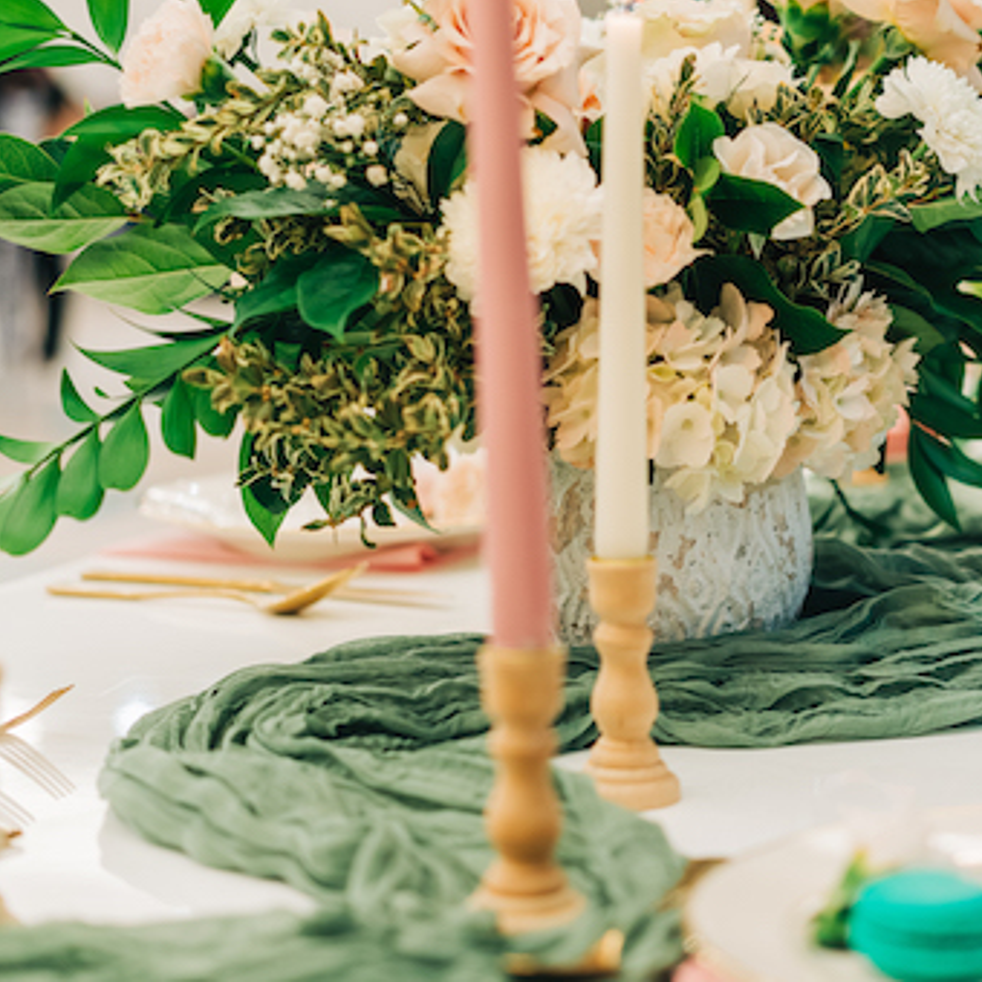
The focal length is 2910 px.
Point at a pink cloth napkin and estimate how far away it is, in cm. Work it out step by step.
Position in the image: (241, 558)
Endpoints: (105, 550), (475, 553)
Apparent size = √((475 - 105)² + (553 - 550)²) = 370 px
True size ≈ 20.9 cm
Distance from the camera = focal length × true size / apparent size = 2910 × 20.9 / 370 = 164.4 cm
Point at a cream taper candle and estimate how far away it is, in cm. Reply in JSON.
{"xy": [622, 281], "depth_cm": 111.5}
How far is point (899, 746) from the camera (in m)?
1.27
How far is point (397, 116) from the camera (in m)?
1.25
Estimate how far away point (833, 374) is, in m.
1.33
